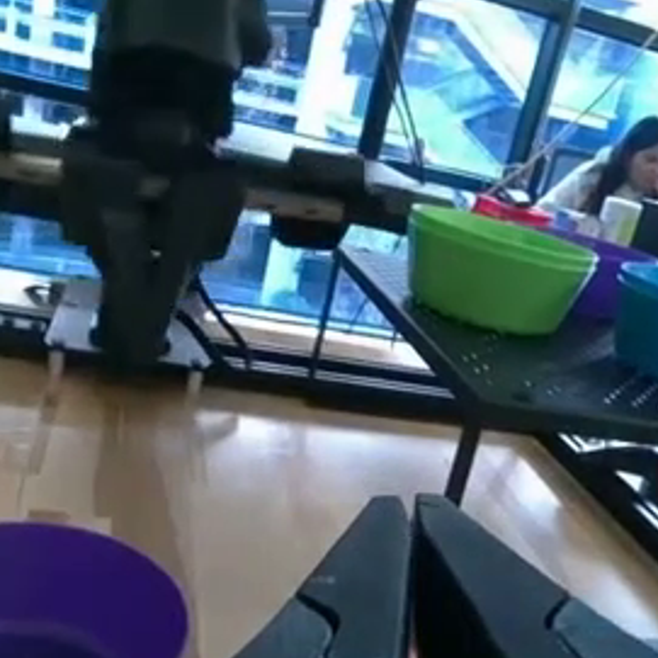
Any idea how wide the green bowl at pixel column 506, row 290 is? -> 5 cm
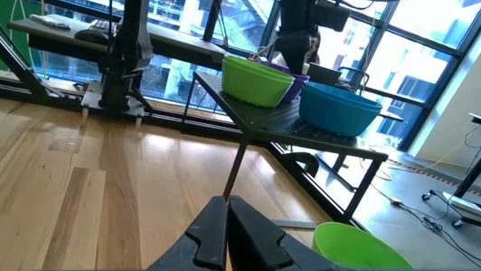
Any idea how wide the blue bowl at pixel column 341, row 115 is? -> 5 cm
